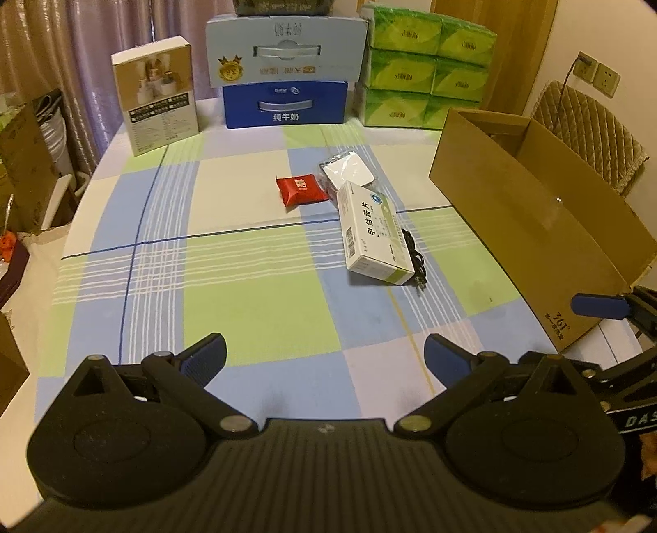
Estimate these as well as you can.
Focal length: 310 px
1. Quick one: depth of the spot at pixel (305,371)? Answer in a sentence.
The spot at pixel (305,371) has a depth from the camera of 10.1 in.
2. How distant is the spot at pixel (552,168) from the spot at pixel (233,126)? Answer in a sentence.
Between the spot at pixel (233,126) and the spot at pixel (552,168), the distance is 23.0 in.
3. If I'm looking through this camera, how far away is the spot at pixel (312,6)? Answer in a sentence.
The distance from the camera to the spot at pixel (312,6) is 14.7 in.
4. Looking at this photo, would you say the spot at pixel (324,297) is nearer to the camera than the spot at pixel (233,126)?
yes
5. how far away is the spot at pixel (160,50) from the camera in this shot
Answer in a sentence.
Relative to the camera, the spot at pixel (160,50) sits at a depth of 13.5 in.
6. distance from the spot at pixel (312,6) to the spot at pixel (329,315)? Answer in a sentence.
The distance from the spot at pixel (312,6) to the spot at pixel (329,315) is 18.9 in.
7. Could you work out the distance between the spot at pixel (160,50) and the spot at pixel (324,297)? Answer in a sentence.
distance from the spot at pixel (160,50) to the spot at pixel (324,297) is roughly 17.8 in
8. What's the camera's distance to the spot at pixel (552,168)? Answer in a sentence.
From the look of it, the spot at pixel (552,168) is 16.1 in from the camera.
